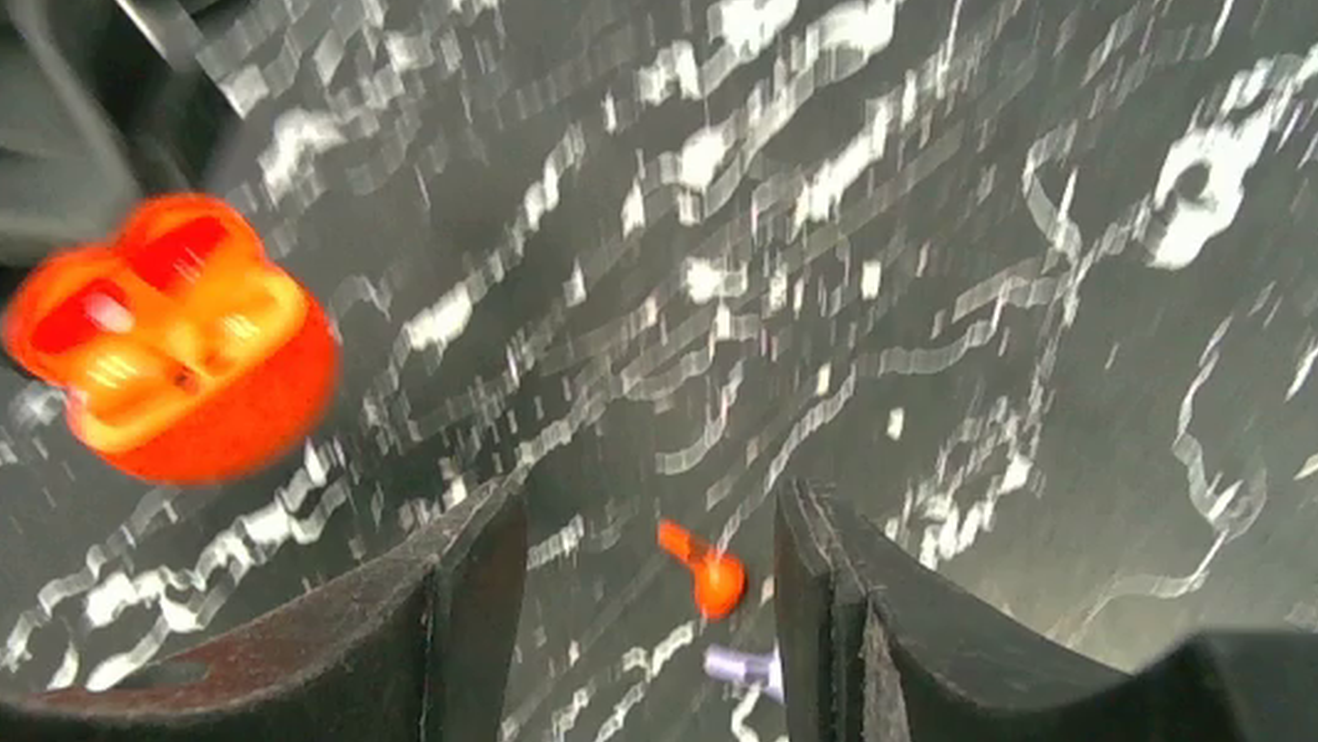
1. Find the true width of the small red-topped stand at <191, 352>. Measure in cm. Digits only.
4.8
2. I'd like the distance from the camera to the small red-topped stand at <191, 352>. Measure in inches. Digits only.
7.3
